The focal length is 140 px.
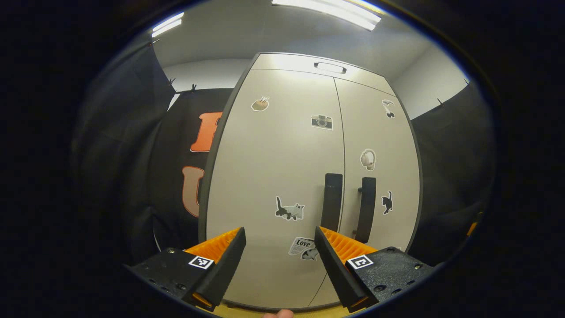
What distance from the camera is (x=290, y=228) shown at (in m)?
0.217

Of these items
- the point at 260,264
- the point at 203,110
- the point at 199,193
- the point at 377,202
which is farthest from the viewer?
the point at 203,110

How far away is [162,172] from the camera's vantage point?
0.589 meters

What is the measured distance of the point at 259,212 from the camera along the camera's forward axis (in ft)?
0.733

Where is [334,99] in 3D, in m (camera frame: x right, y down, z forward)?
(0.131, -0.175, 0.302)

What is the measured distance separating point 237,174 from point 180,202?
2.121ft

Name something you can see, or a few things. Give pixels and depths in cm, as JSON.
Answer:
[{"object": "cabinet", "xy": [309, 176], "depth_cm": 24.4}]

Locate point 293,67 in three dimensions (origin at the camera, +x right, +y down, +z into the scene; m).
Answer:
(0.037, -0.331, 0.346)

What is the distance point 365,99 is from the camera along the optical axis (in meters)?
0.309

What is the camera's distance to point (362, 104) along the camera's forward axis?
0.301 meters

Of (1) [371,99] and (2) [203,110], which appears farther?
(2) [203,110]

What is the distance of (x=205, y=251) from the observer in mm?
78

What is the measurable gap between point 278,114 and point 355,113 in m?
0.187

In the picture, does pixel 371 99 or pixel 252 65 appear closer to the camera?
pixel 371 99

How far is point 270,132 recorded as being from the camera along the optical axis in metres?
0.268

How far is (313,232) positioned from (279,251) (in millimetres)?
74

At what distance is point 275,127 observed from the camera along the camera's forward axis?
0.272m

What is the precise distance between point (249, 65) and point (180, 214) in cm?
87.1
